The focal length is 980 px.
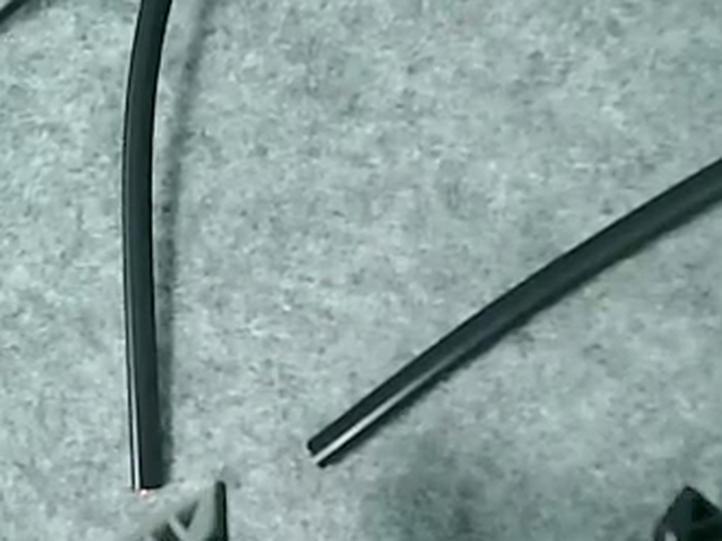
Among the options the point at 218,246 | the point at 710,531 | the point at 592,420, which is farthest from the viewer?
the point at 218,246

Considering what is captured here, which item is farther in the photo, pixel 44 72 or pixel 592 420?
pixel 44 72

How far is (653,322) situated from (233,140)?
0.238 feet

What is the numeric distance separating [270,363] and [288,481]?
0.019 meters

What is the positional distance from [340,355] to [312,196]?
2.6 centimetres

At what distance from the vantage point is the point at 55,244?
0.559 ft

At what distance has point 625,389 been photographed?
0.136 meters

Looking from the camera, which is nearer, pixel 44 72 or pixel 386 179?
pixel 386 179

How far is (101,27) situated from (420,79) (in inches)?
2.37

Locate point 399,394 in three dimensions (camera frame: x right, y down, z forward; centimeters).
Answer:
(0.6, 1.8, 14.2)

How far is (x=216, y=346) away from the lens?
0.157 meters

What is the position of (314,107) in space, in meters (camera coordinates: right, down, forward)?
(-0.008, -0.026, 0.160)

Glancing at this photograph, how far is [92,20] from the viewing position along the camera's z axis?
0.176 metres

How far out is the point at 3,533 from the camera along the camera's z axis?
16.3 centimetres

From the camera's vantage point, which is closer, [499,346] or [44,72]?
[499,346]

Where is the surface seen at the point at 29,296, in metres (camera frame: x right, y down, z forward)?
(-0.058, 0.005, 0.170)

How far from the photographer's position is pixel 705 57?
14.2 cm

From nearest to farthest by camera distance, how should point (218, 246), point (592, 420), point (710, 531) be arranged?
point (710, 531) < point (592, 420) < point (218, 246)

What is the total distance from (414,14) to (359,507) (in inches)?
3.02

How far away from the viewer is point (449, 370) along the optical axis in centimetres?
14.2

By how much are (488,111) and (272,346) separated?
0.160ft

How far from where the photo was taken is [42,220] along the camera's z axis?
172 millimetres

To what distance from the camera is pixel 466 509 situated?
0.140 m
